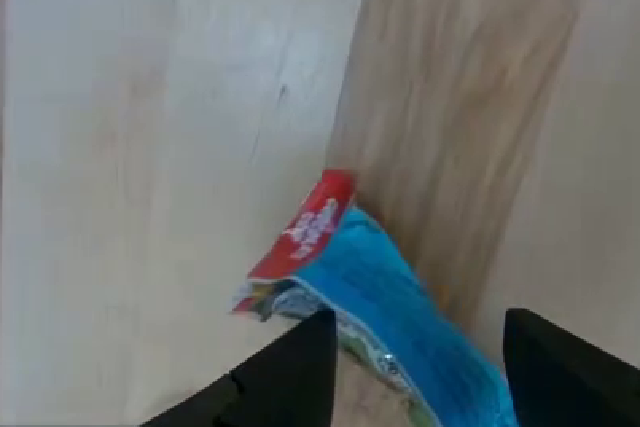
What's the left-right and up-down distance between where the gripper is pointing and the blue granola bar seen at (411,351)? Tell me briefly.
0.1 inches left and 0.3 inches down.
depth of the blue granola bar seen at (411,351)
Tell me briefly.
Estimated at 4.6 inches.
